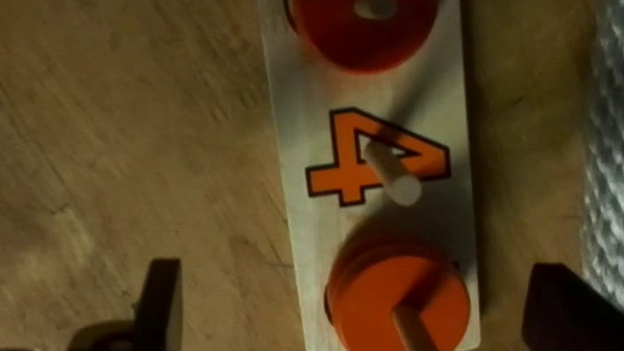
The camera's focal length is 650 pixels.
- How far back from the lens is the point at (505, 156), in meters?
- 0.200 m
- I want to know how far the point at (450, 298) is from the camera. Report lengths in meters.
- 0.173 m
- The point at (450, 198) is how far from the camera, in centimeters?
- 18.8 cm
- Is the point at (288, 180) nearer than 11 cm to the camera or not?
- no
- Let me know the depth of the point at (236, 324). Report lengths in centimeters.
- 20.4 cm
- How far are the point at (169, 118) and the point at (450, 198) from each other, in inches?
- 3.3 in
